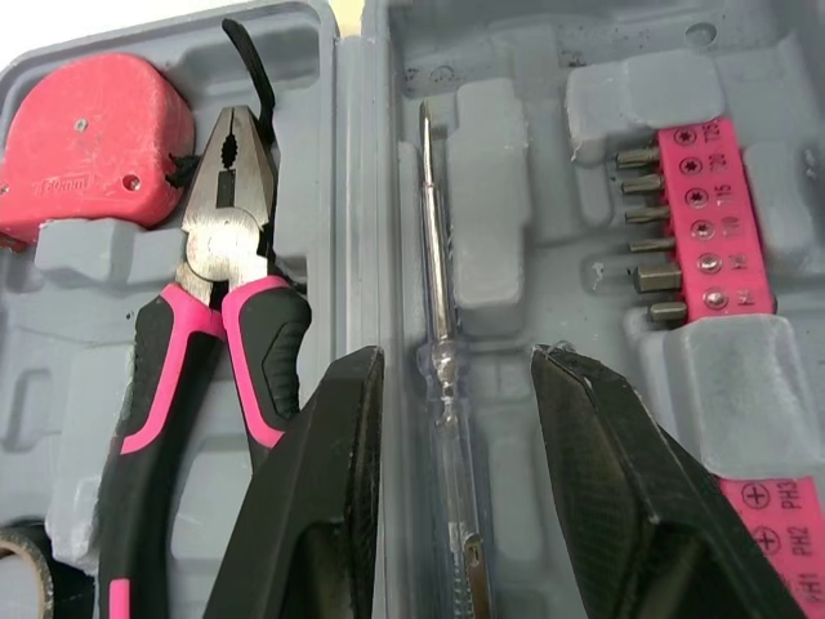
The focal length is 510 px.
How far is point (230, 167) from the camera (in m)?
0.140
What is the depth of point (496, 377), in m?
0.114
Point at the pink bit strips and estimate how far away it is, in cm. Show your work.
Pixel: (689, 219)
Opposite edges: (673, 230), (754, 213)
Span in pixels = sqrt((754 - 673)^2 + (230 - 213)^2) = 83 px
Physical span ≈ 1.6 cm
Distance from the camera = focal length * physical span / span in pixels = 510 * 1.6 / 83 = 9.8 cm
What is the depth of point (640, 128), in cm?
11.6
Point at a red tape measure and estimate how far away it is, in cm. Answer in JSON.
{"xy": [90, 136], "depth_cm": 15.1}
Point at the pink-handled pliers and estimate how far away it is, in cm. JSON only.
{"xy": [219, 295], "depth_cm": 13.4}
